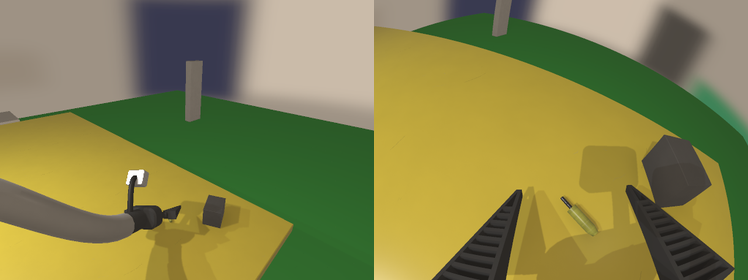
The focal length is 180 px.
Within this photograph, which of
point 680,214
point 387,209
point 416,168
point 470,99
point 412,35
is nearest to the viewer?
point 387,209

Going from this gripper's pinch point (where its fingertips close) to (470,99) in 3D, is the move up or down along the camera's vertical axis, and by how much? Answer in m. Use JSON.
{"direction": "up", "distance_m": 0.101}

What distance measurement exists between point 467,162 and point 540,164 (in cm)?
7.7

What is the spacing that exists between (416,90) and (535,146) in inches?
8.68

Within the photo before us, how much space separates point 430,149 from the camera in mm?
160

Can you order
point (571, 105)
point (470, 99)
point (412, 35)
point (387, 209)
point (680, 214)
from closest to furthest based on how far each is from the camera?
point (387, 209) → point (680, 214) → point (470, 99) → point (571, 105) → point (412, 35)

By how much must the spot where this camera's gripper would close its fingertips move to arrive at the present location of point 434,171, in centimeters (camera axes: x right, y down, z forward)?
(-13.9, -1.1, 0.5)

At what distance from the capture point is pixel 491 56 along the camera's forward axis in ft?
1.098

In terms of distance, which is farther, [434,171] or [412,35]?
[412,35]

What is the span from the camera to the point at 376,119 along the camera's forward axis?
0.155 meters

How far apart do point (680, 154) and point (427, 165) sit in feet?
0.909

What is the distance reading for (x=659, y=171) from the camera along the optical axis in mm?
191

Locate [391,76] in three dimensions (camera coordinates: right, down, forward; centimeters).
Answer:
(-33.2, -12.4, 22.0)

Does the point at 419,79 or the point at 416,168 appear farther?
the point at 419,79

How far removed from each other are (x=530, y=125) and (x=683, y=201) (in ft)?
0.732

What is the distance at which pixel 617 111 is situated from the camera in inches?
11.92

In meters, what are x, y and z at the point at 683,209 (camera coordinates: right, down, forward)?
(0.166, 0.094, 0.190)

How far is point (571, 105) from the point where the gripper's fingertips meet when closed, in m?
0.167

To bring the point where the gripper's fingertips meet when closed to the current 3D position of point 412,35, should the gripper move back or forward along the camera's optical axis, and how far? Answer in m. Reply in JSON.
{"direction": "forward", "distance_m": 0.230}

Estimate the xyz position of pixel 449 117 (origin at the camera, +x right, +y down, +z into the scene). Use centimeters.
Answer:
(-14.3, -2.9, 19.7)

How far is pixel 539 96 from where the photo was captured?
273 millimetres

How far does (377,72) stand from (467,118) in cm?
30.1

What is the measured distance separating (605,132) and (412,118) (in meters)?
0.272

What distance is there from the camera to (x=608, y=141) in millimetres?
241

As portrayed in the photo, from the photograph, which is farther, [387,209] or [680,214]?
[680,214]

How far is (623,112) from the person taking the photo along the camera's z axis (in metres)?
0.305

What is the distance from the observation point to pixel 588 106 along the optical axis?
28.7cm
